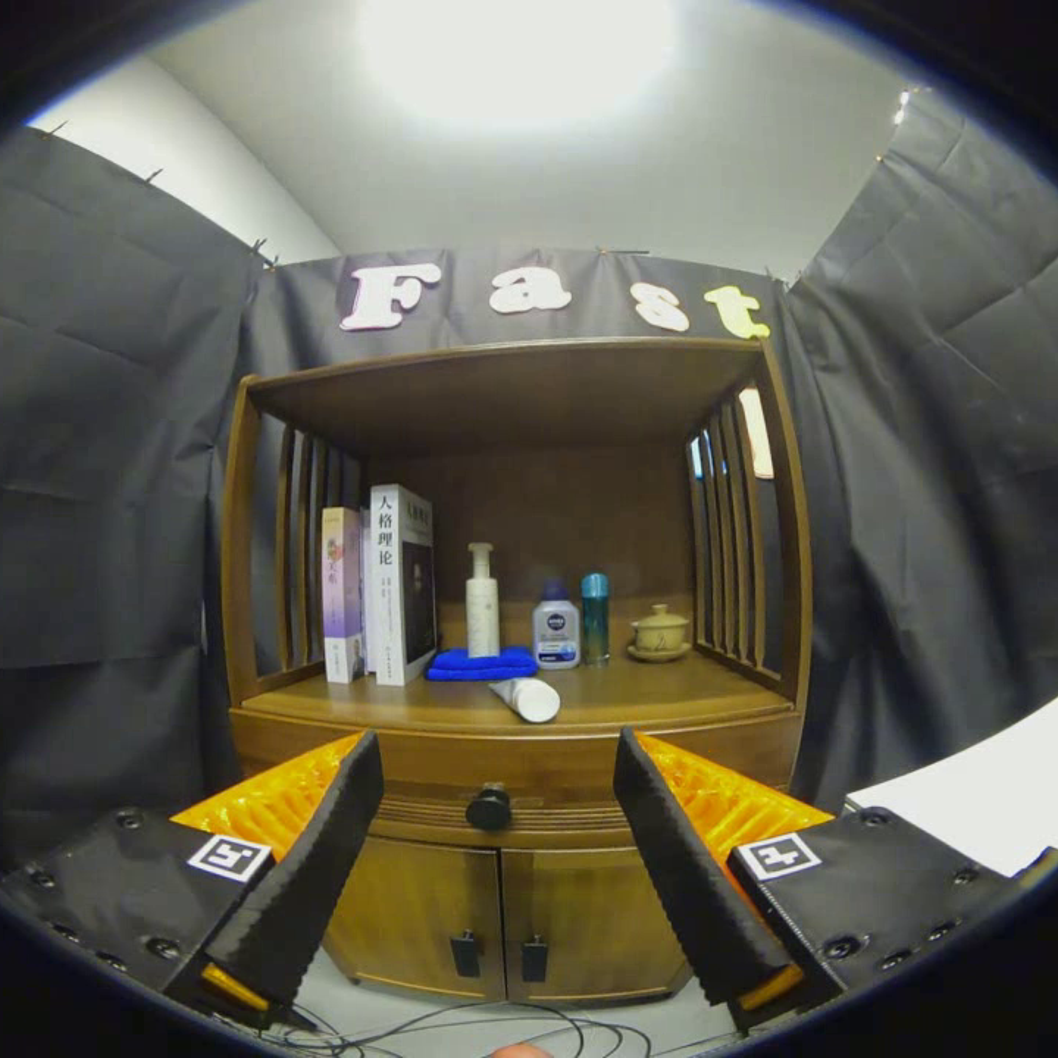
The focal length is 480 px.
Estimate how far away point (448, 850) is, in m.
0.351
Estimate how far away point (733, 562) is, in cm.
54.2
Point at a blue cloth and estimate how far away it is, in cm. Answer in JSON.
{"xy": [454, 666], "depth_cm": 56.9}
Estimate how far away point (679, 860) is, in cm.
7.7
